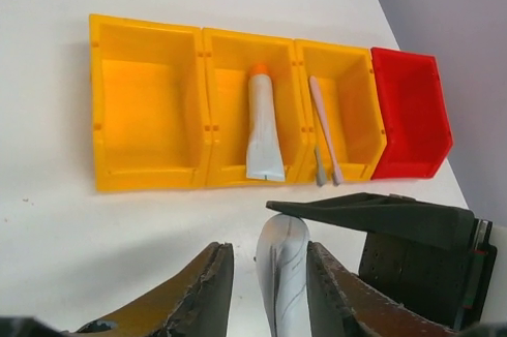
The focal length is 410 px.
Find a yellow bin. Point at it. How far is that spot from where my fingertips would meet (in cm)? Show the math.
Where the fingertips would meet: at (267, 250), depth ≈ 14.9 cm
Yellow bin: at (341, 68), depth ≈ 59.0 cm
Ahead = object depth - fingertip depth = 59.0 - 14.9 = 44.1 cm
Right of the fingertips ≈ 10.9 cm
Down from the fingertips ≈ -21.2 cm
Total distance = √(ahead² + right² + down²) = √(44.1² + 10.9² + (-21.2)²) = 50.1 cm
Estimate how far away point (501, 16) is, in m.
0.586
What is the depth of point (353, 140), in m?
0.593
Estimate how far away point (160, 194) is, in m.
0.488
